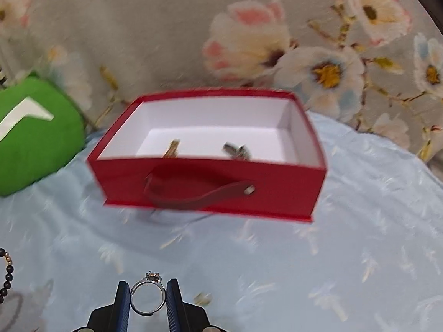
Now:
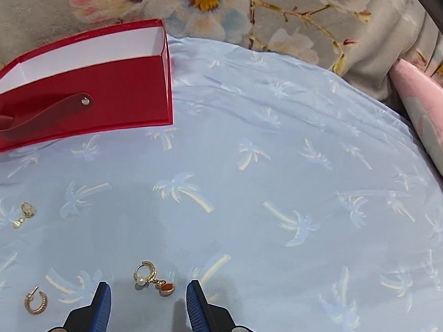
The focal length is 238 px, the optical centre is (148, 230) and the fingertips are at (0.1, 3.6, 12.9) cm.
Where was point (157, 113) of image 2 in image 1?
[303, 210]
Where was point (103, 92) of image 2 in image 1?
[268, 186]
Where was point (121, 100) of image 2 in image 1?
[280, 196]
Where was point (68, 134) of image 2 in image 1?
[217, 212]
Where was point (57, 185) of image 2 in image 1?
[225, 275]
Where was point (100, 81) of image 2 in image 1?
[269, 177]
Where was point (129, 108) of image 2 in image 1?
[283, 203]
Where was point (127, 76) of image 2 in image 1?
[294, 178]
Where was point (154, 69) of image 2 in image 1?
[318, 178]
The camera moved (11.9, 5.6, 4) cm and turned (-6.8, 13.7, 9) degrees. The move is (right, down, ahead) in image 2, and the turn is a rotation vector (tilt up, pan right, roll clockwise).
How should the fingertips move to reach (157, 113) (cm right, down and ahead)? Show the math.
Match in image 1: (303, 210)
Lens distortion: too large to triangulate
Estimated depth ≈ 26.4 cm
Right of the camera ≈ 1.1 cm
Down from the camera ≈ -14.2 cm
From the fingertips = (right, down, depth) − fingertips = (1.1, -14.2, 26.4) − (0.1, 3.6, 12.9) = (1.0, -17.8, 13.5) cm
Would closing now pinch that exact spot? no
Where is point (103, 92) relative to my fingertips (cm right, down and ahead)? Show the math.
Match in image 1: (268, 186)
Lens distortion: too large to triangulate
Estimated depth ≈ 23.6 cm
Right of the camera ≈ -5.2 cm
Down from the camera ≈ -15.9 cm
From the fingertips = (right, down, depth) − fingertips = (-5.2, -15.9, 23.6) − (0.1, 3.6, 12.9) = (-5.3, -19.5, 10.7) cm
Would closing now pinch that exact spot? no
